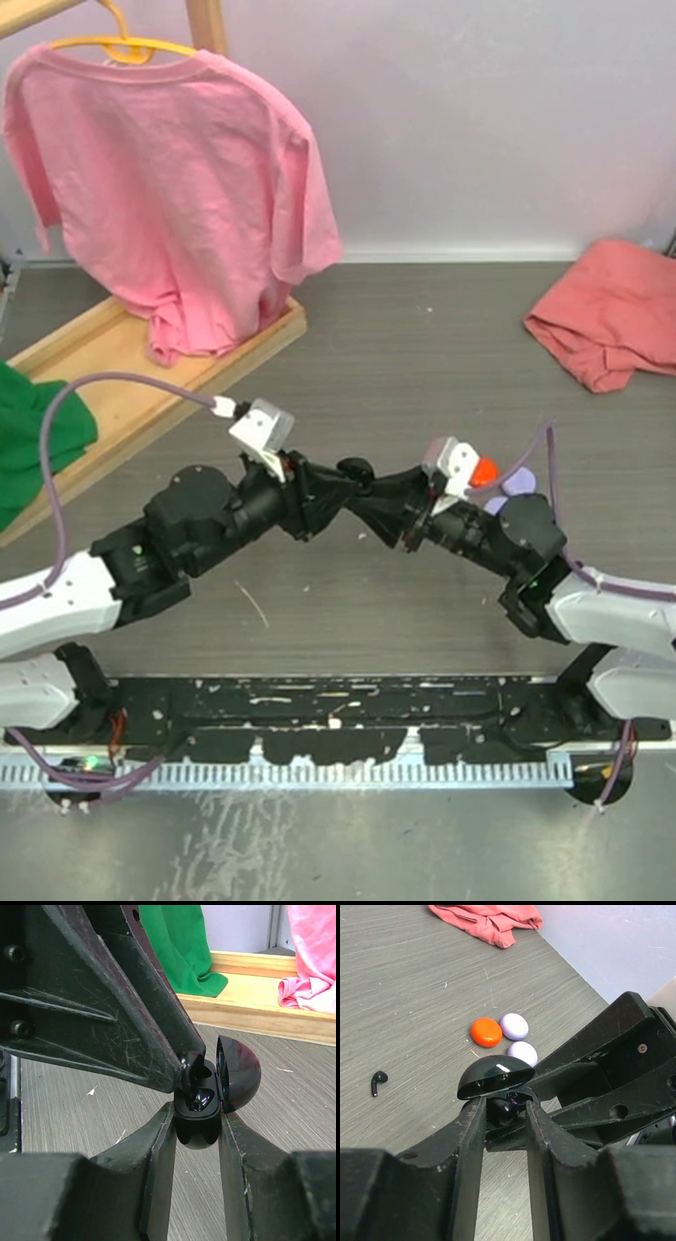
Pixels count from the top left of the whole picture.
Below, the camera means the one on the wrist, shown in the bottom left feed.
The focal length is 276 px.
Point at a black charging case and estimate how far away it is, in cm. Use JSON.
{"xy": [198, 1118], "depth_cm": 11.1}
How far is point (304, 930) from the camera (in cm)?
51.8
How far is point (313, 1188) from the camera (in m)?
0.031
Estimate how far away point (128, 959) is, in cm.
12.8
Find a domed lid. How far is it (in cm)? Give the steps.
Pixel: (238, 1074)
Edges: (219, 1075), (261, 1067)
Span in pixels = √((261 − 219)² + (1075 − 1067)²) = 43 px
Physical span ≈ 1.8 cm
Distance from the camera = focal length × physical span / span in pixels = 276 × 1.8 / 43 = 11.6 cm
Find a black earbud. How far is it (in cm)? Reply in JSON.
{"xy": [204, 1095], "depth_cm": 12.1}
